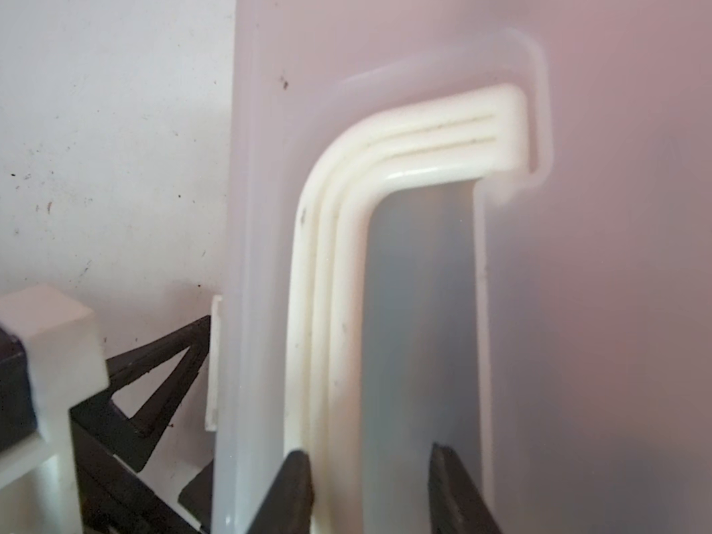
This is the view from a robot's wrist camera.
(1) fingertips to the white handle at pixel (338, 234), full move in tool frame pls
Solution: Left by 0.005 m, up by 0.038 m, forward by 0.028 m.
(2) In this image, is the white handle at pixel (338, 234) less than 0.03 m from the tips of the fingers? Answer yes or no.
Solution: No.
